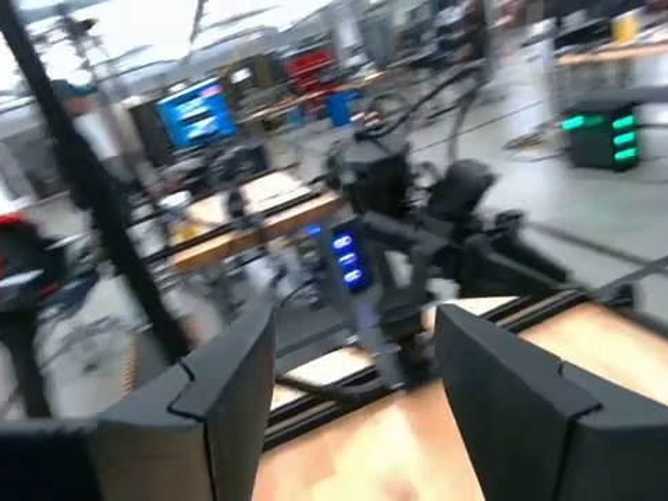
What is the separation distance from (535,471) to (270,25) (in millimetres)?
5983

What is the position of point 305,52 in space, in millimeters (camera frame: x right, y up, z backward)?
(-360, 2474, -5583)

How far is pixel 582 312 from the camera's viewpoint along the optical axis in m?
0.864

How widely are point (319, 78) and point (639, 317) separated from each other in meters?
5.510

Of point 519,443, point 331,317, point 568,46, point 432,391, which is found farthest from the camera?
point 568,46

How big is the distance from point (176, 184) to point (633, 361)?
8.887 feet

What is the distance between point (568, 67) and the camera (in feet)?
12.555

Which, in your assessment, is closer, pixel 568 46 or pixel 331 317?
pixel 331 317

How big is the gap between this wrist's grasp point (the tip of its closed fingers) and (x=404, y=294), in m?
0.672

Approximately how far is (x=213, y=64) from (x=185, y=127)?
2.236m

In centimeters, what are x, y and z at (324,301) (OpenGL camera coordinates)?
(-5.6, -30.1, -268.8)

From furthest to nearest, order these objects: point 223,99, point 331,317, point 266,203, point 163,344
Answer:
point 223,99
point 331,317
point 266,203
point 163,344

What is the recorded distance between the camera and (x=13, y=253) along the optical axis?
291.4 centimetres

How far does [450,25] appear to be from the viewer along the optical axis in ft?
18.674

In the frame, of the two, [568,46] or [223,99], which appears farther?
[568,46]

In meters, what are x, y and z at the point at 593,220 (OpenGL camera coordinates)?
(1.671, 0.194, -2.944)

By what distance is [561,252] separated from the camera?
8.960 ft

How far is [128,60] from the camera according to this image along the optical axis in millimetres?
4934

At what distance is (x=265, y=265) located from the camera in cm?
337.3

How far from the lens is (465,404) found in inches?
3.59

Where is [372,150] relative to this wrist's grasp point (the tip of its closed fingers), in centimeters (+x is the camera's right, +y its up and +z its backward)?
(3.2, 12.1, -35.9)

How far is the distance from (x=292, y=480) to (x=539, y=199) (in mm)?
3297

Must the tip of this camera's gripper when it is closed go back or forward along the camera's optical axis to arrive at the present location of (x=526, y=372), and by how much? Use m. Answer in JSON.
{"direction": "back", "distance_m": 0.037}

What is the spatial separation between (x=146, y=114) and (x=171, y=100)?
220 millimetres

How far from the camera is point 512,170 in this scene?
4.208 meters

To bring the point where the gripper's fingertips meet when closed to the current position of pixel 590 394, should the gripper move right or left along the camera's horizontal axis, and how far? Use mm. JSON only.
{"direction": "right", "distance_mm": 29}

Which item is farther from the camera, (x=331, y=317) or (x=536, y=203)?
(x=536, y=203)
